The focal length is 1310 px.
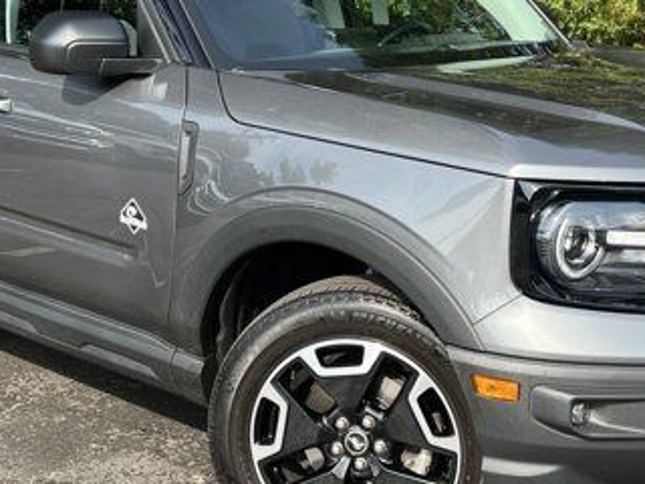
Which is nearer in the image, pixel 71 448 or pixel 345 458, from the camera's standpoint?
pixel 345 458

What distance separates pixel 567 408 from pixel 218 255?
3.64 feet

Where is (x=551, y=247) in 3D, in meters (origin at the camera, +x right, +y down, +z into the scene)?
(0.52, 0.01, 2.97)

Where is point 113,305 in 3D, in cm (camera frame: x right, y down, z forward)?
(-63, 19, 397)

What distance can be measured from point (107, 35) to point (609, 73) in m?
1.47

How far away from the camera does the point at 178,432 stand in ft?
14.9

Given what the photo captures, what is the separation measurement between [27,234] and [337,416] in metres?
1.33

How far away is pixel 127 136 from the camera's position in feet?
12.4

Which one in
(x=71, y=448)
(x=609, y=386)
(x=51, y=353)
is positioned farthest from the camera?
(x=51, y=353)

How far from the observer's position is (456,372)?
10.1 ft

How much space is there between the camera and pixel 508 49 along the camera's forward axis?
4.28m

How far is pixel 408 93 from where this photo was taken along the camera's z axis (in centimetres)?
343

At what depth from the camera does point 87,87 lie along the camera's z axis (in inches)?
154

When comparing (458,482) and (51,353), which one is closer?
(458,482)

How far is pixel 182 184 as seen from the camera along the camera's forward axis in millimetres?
3649

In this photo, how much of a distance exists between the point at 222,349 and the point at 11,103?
3.58ft

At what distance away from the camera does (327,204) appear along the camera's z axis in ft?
10.8

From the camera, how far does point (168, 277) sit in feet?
12.3

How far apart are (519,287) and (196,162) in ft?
3.49

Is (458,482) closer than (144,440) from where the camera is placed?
Yes

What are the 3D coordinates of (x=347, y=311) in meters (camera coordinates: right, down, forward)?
(0.06, 0.18, 3.31)

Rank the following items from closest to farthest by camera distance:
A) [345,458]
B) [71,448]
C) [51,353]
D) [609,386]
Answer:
[609,386] < [345,458] < [71,448] < [51,353]

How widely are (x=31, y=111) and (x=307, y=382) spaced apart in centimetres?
131
